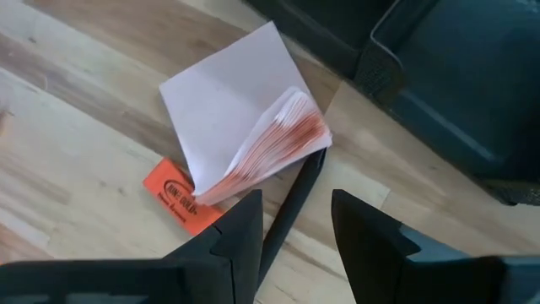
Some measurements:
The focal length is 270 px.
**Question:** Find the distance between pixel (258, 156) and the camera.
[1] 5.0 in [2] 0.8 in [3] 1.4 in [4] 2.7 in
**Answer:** 1

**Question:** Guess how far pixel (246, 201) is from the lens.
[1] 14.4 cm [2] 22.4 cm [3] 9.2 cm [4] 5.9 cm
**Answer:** 3

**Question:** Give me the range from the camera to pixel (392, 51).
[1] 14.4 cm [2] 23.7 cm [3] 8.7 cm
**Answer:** 1

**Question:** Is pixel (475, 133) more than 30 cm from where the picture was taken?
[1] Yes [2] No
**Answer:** 2

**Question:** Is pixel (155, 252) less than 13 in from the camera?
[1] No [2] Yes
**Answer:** 2

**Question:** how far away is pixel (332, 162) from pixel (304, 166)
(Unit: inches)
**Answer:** 0.6 in

